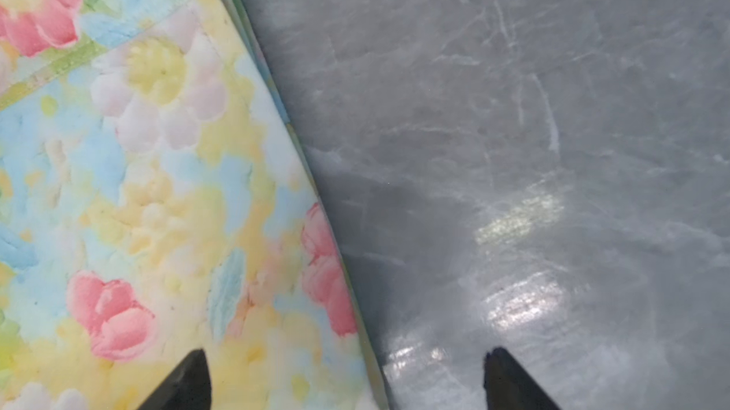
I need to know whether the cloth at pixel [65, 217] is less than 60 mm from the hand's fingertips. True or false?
false

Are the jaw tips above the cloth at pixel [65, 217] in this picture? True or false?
false

